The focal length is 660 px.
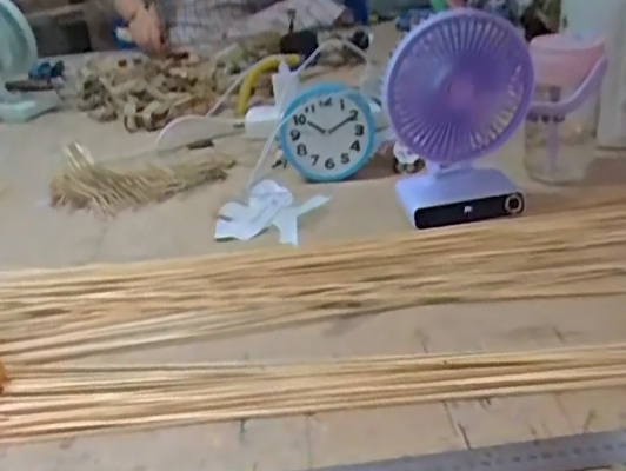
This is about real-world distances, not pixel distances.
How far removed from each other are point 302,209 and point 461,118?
0.677 ft

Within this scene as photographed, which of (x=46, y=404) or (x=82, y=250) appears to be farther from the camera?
(x=82, y=250)

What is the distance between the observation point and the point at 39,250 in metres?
0.770

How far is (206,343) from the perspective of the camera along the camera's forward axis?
575 millimetres

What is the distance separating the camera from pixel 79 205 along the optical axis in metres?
0.836

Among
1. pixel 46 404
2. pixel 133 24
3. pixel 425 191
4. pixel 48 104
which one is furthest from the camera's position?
pixel 133 24

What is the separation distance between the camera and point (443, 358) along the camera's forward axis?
1.694ft

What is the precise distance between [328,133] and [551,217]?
0.281 metres

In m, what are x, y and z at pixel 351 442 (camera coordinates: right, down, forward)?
(0.027, 0.143, 0.459)

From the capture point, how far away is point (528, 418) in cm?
46.8

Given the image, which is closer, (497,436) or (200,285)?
(497,436)

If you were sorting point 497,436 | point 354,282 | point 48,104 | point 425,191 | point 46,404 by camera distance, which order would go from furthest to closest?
point 48,104
point 425,191
point 354,282
point 46,404
point 497,436

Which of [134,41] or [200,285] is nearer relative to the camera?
[200,285]

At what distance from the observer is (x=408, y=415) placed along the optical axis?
0.483 m

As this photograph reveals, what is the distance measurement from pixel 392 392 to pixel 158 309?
24.8cm

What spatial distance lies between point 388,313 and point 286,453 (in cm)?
17.9

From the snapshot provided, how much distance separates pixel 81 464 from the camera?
0.471 metres

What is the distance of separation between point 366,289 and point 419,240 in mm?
89

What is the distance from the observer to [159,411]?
50.7 centimetres

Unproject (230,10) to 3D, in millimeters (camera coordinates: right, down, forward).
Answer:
(-217, -589, 1730)

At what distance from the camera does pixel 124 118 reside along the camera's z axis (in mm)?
1100

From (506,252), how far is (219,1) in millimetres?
1340

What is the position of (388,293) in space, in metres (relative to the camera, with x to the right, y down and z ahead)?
(0.070, 0.053, 0.607)
